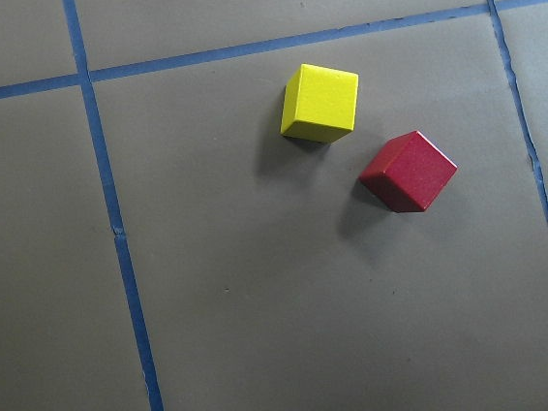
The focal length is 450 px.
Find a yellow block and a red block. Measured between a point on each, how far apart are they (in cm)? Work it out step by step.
Yellow block: at (320, 102), depth ≈ 36.1 cm
Red block: at (410, 172), depth ≈ 36.6 cm
Gap across the image ≈ 9.2 cm
Depth gap = 36.6 - 36.1 = 0.5 cm
Total distance = sqrt(gap across the image^2 + depth gap^2) = sqrt(9.2^2 + 0.5^2) = 9.2 cm
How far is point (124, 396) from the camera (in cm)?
36.2
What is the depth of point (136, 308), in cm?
37.1
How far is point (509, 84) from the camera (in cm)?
44.5
